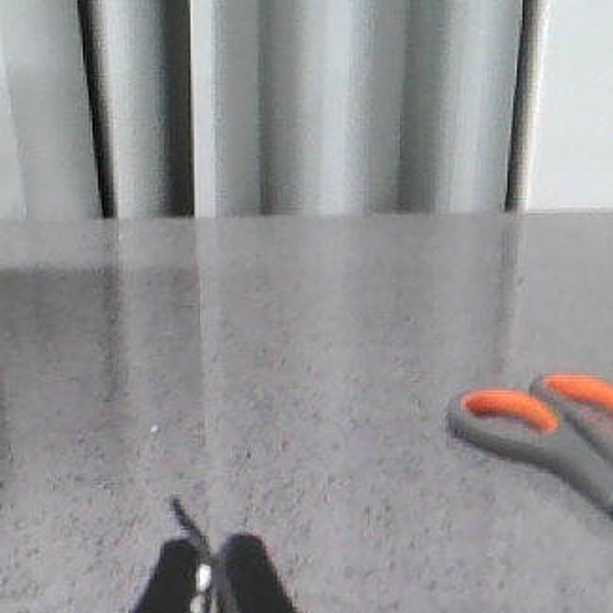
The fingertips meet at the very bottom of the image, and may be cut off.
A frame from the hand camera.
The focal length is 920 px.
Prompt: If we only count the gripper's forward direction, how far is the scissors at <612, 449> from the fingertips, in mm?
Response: Roughly 205 mm.

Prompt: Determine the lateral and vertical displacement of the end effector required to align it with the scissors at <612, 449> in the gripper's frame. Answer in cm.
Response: Right 14.7 cm and down 8.3 cm.

